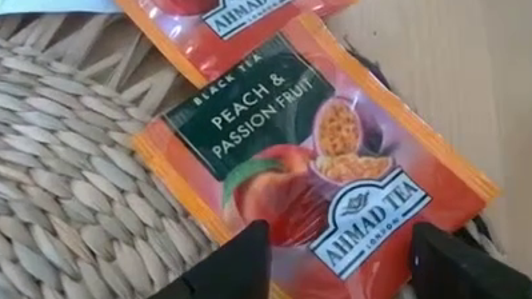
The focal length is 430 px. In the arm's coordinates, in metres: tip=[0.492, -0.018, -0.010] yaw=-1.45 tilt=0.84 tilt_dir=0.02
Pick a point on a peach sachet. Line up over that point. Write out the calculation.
Peach sachet: pixel (315, 180)
Going straight down, the gripper lands at: (336, 254)
Gap right in the image ≈ -0.006 m
Gap up in the image ≈ 0.018 m
Image right, in the arm's axes = (cos(yaw), sin(yaw)) = (cos(-1.45), sin(-1.45)) = (0.121, -0.993)
Image up, in the arm's axes = (-sin(yaw), cos(yaw)) = (0.993, 0.121)
Move = gap right · image right + gap up · image up = -0.006 · (0.121, -0.993) + 0.018 · (0.993, 0.121) = (0.017, 0.008) m
Goal = tip + move = (0.492, -0.018) + (0.017, 0.008) = (0.509, -0.010) m
Length of the move = √(0.017² + 0.008²) = 0.019 m
Lined up to begin with (within 0.02 m)? 0.019 < 0.02, so yes
